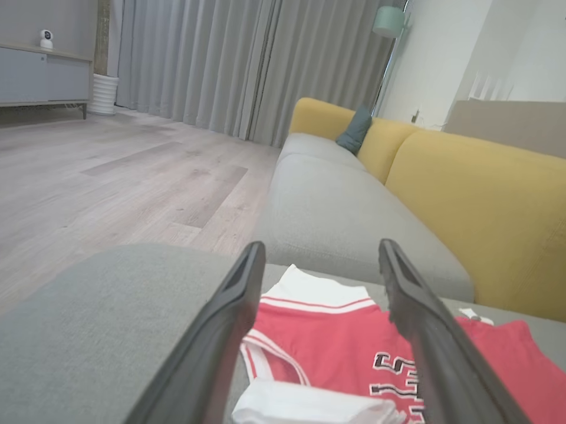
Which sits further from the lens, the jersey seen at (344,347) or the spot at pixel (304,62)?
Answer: The spot at pixel (304,62).
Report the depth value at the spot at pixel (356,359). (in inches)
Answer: 11.7 inches.
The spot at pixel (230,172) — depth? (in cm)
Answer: 223.9 centimetres.
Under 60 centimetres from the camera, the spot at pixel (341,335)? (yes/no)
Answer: Yes.
